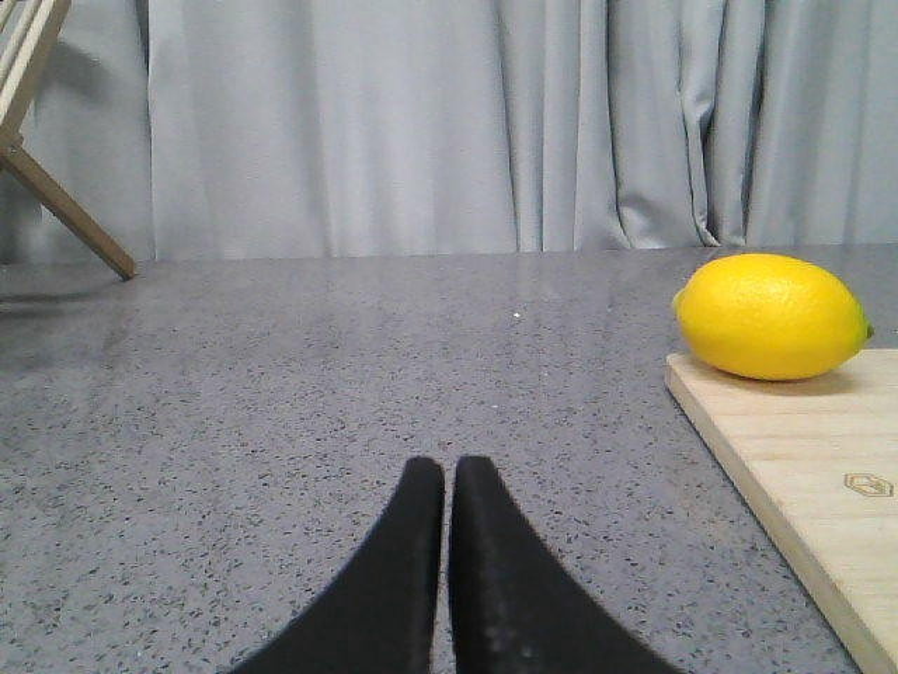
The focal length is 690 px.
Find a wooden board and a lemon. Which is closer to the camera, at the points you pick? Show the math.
Wooden board: at (806, 448), depth: about 29.6 cm
Lemon: at (759, 315), depth: about 33.2 cm
Depths: 29.6 < 33.2
Answer: wooden board
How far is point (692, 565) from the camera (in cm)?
25.6
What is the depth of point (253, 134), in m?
0.68
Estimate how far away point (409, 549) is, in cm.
8.1
